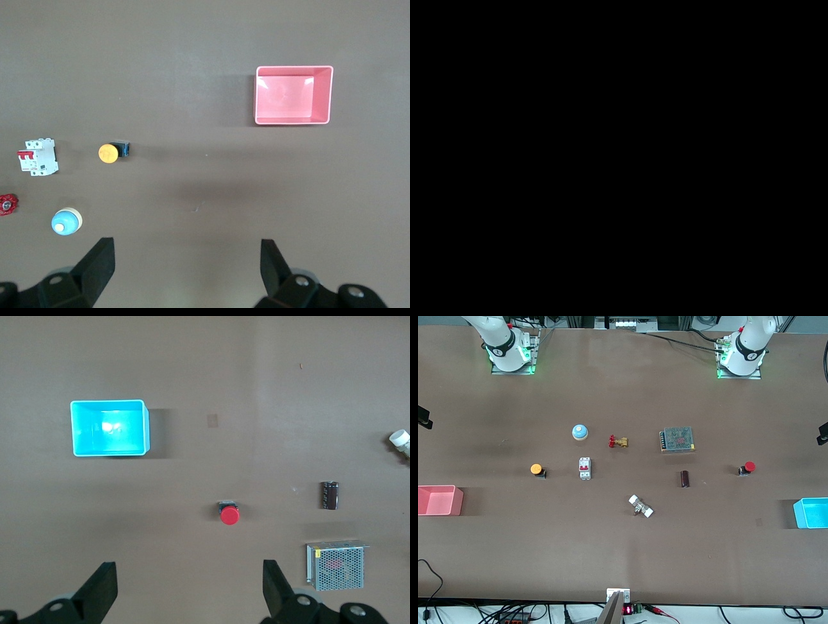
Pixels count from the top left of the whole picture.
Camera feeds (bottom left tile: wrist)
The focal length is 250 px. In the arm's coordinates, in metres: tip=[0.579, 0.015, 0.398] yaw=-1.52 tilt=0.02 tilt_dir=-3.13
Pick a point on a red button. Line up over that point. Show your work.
Red button: pixel (230, 513)
Going straight down, the gripper lands at: (202, 481)
Offset right in the image ≈ 0.055 m
Offset up in the image ≈ -0.057 m
Image right, in the arm's axes = (cos(yaw), sin(yaw)) = (cos(-1.52), sin(-1.52)) = (0.051, -0.999)
Image up, in the arm's axes = (-sin(yaw), cos(yaw)) = (0.999, 0.051)
Move = offset right * image right + offset up * image up = 0.055 * (0.051, -0.999) + (-0.057) * (0.999, 0.051) = (-0.054, -0.058) m
New position = tip + move = (0.579, 0.015) + (-0.054, -0.058) = (0.525, -0.043) m
Length of the move = sqrt((-0.054)^2 + (-0.058)^2) = 0.079 m
Lined up already (within 0.02 m)? 0.079 >= 0.02, so no
